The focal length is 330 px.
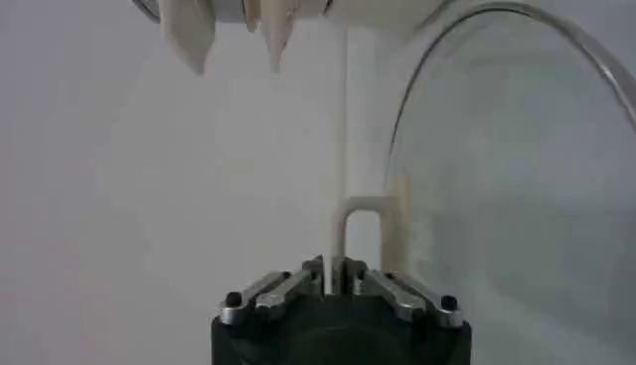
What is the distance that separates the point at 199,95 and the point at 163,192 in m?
0.17

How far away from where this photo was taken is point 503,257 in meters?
0.20

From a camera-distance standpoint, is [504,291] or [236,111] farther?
[236,111]

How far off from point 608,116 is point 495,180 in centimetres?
7.3

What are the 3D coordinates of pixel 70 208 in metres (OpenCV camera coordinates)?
(-0.398, 0.042, 0.527)

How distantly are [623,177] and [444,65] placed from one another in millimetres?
158

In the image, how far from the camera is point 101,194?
20.88 inches

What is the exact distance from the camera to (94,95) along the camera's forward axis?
0.52m

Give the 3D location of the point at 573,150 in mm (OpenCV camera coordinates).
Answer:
(119, -15, 150)

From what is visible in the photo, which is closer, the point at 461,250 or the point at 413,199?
the point at 461,250

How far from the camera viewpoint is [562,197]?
15.6 cm

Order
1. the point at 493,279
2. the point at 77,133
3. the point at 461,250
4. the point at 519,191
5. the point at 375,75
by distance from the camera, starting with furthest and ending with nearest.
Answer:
the point at 77,133 > the point at 375,75 > the point at 461,250 > the point at 493,279 > the point at 519,191

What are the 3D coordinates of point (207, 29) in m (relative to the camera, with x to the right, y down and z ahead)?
(-0.072, -0.102, 0.216)

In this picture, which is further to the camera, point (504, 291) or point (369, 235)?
point (369, 235)

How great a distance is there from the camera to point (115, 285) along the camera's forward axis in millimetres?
544

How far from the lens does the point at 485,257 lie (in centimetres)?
21.3

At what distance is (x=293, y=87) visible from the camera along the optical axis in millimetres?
553

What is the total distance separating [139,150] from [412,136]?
1.435 feet

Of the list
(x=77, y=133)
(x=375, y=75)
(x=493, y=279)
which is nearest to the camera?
(x=493, y=279)

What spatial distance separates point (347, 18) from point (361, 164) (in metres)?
0.27

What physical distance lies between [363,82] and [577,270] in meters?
0.38

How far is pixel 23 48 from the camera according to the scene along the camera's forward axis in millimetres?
493

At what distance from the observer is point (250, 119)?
549mm
